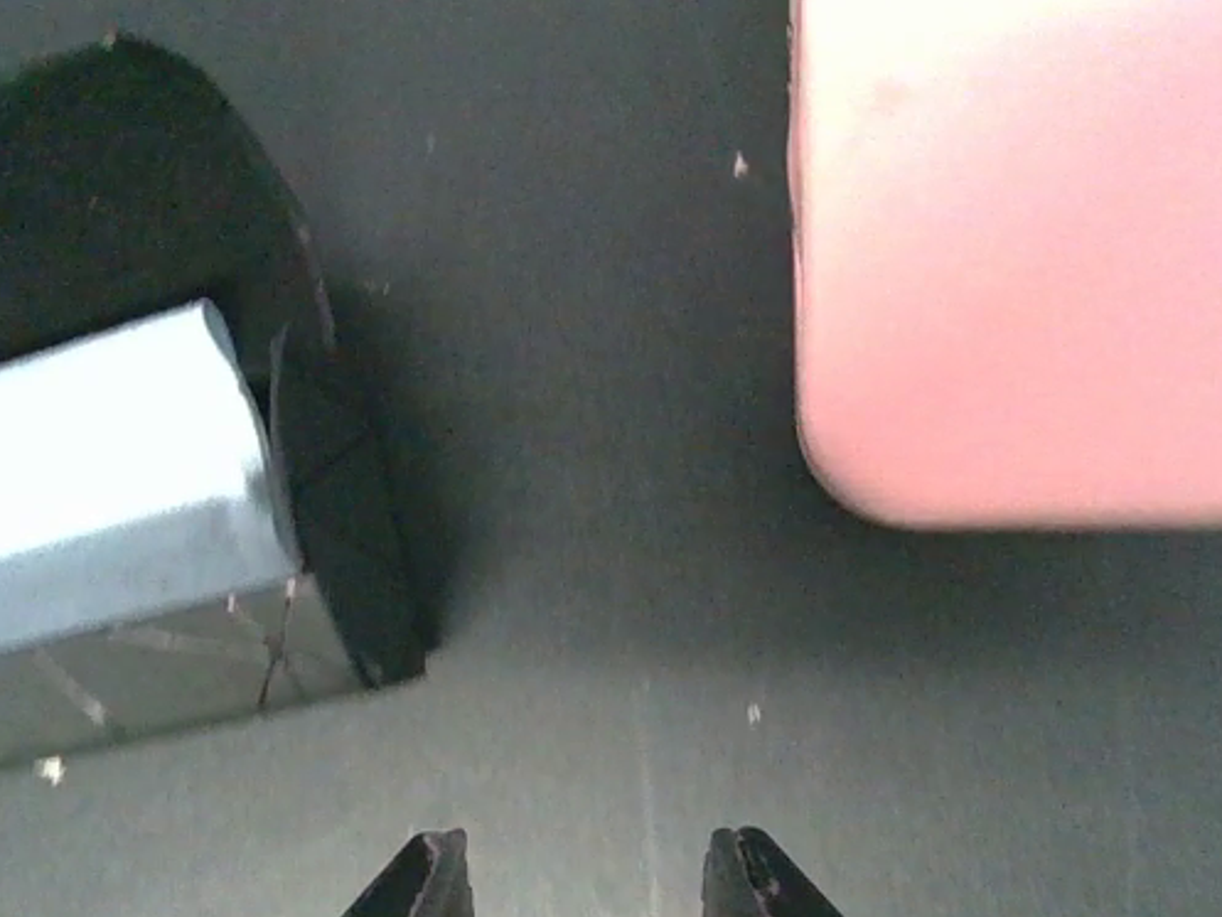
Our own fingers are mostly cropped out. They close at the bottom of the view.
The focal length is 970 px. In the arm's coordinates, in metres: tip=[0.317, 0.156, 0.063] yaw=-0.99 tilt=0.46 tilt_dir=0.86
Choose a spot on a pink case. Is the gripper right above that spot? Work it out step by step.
Pink case: at (1075, 168)
Spot straight below the gripper: (635, 755)
Error right in the image ≈ 0.053 m
Error up in the image ≈ 0.075 m
Image right, in the arm's axes = (cos(yaw), sin(yaw)) = (cos(-0.99), sin(-0.99)) = (0.549, -0.836)
Image up, in the arm's axes = (-sin(yaw), cos(yaw)) = (0.836, 0.549)
Move = error right × image right + error up × image up = 0.053 × (0.549, -0.836) + 0.075 × (0.836, 0.549) = (0.092, -0.003) m
New position = tip + move = (0.317, 0.156) + (0.092, -0.003) = (0.409, 0.153) m
Length of the move = √(0.092² + (-0.003)²) = 0.092 m
Lined up (within 0.02 m)? 0.092 ≥ 0.02, so no
